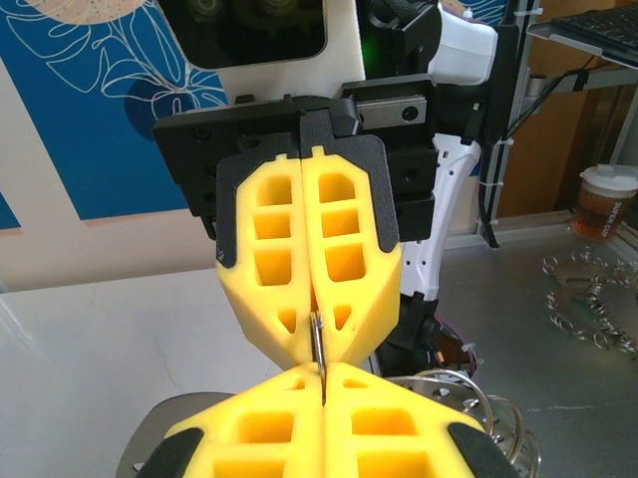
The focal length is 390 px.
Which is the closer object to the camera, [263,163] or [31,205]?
[263,163]

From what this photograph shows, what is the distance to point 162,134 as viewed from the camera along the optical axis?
0.427 feet

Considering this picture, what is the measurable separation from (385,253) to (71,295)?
832 mm

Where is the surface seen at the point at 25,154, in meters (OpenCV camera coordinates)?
(-0.504, -0.143, 0.665)

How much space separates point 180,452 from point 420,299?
424 mm

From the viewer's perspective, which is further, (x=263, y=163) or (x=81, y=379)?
(x=81, y=379)

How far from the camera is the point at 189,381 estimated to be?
573 millimetres

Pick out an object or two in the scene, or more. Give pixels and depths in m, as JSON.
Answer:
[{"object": "paper cup", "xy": [607, 198], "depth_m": 0.721}]

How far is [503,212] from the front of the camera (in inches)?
37.11

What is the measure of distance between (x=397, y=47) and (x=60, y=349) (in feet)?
2.298

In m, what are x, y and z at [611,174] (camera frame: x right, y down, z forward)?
(0.535, -0.117, 0.711)

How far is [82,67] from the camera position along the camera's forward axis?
1.960ft

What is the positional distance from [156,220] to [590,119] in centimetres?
102.0

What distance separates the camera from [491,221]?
0.797 meters

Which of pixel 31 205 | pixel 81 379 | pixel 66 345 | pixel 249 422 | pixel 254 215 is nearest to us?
pixel 249 422

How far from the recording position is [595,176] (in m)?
0.725

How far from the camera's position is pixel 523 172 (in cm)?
100.0

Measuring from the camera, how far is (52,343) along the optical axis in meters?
0.659
